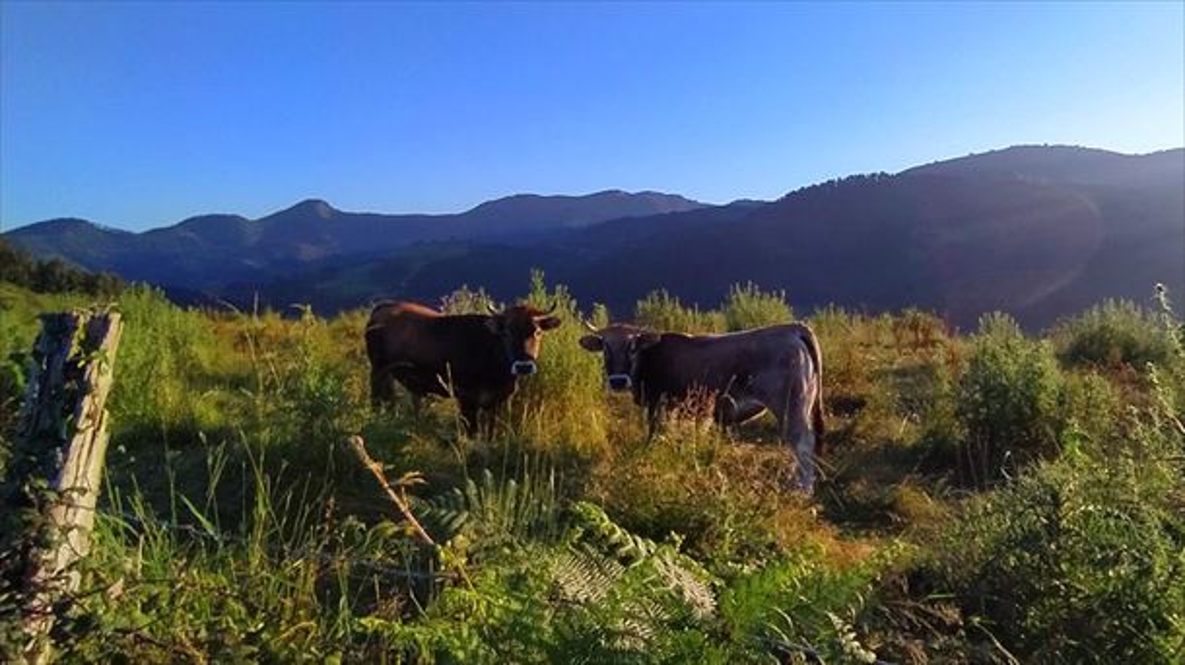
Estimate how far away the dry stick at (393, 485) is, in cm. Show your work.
Edge pixels: (353, 434), (438, 547)
Physical span ≈ 38.5 cm
Span in pixels = √((438 - 353)² + (547 - 434)²) = 141 px
Focal length ≈ 1060 px
Depth = focal length × physical span / span in pixels = 1060 × 38.5 / 141 = 289.4 cm
